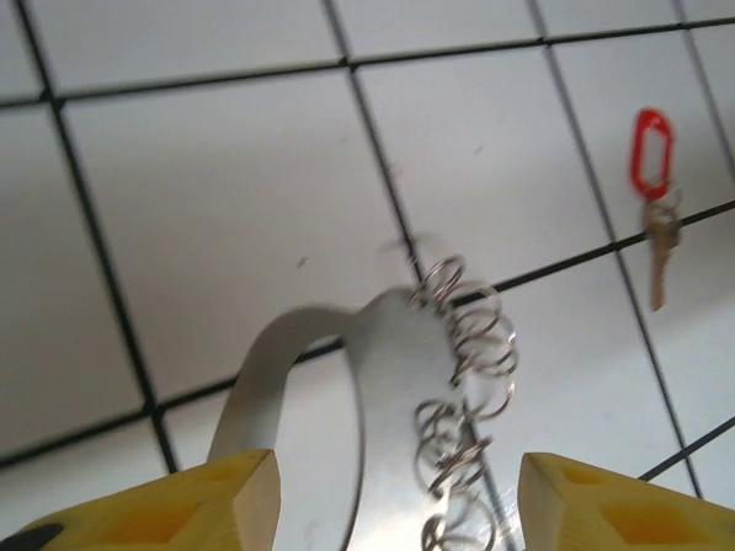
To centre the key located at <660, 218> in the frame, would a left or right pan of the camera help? right
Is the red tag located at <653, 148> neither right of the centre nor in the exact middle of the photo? no
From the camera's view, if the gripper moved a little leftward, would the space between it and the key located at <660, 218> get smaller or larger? larger
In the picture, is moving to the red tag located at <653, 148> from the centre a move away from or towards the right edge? towards
